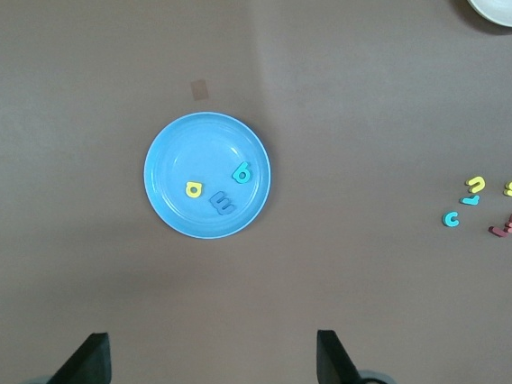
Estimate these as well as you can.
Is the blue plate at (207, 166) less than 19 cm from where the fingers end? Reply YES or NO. NO
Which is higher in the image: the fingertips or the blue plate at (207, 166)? the blue plate at (207, 166)
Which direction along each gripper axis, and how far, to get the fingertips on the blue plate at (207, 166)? left by 3.8 cm, up by 9.0 cm, forward by 40.7 cm
